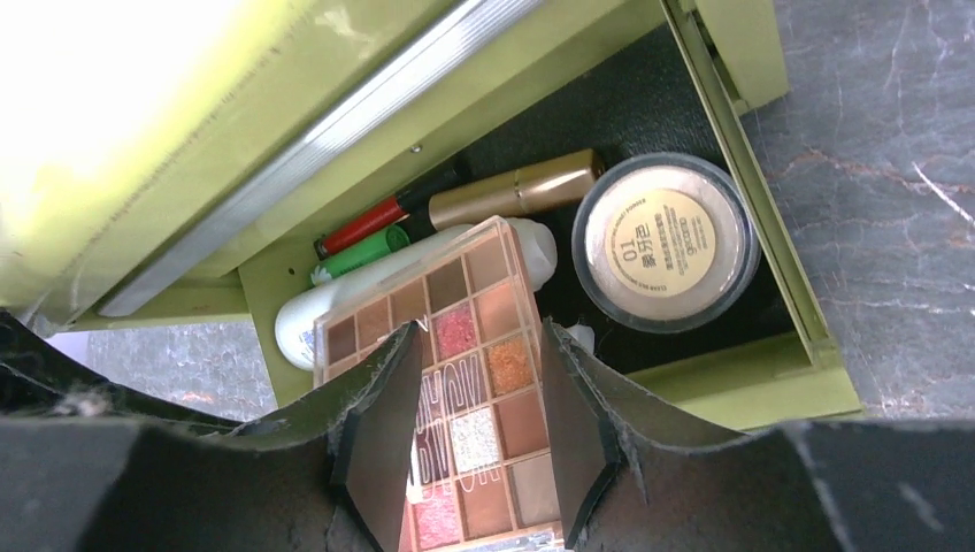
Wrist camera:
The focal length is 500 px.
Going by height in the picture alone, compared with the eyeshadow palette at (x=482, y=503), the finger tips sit higher.
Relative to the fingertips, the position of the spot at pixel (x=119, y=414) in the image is lower.
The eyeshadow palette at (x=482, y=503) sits 2 inches from the gripper's fingertips.
